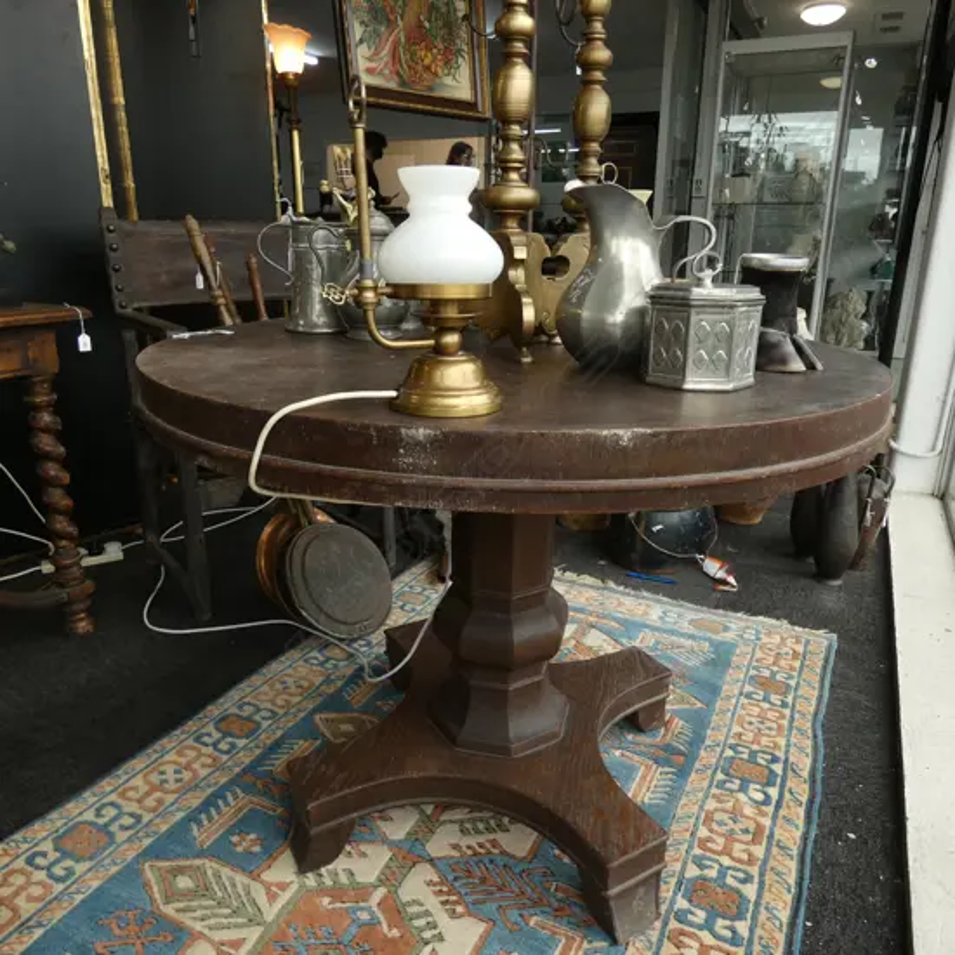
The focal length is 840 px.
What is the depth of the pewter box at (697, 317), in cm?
99.7
